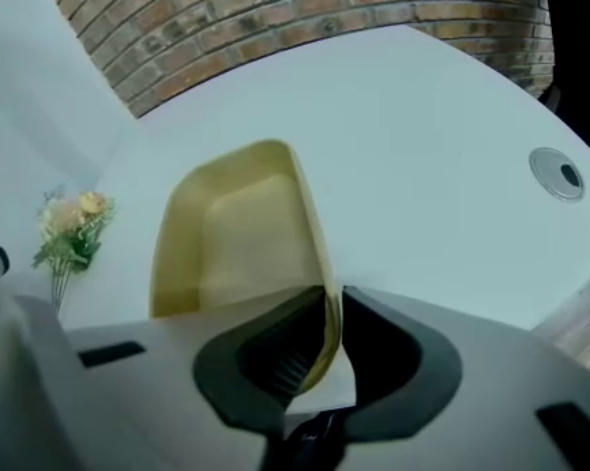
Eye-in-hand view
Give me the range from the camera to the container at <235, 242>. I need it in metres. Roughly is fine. 0.16 metres
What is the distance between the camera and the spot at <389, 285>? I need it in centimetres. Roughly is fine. 13 centimetres
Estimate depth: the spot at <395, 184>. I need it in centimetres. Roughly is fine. 16 centimetres
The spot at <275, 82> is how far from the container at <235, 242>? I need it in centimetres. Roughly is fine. 31 centimetres
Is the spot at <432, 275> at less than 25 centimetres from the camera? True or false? True
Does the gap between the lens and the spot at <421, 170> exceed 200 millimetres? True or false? False
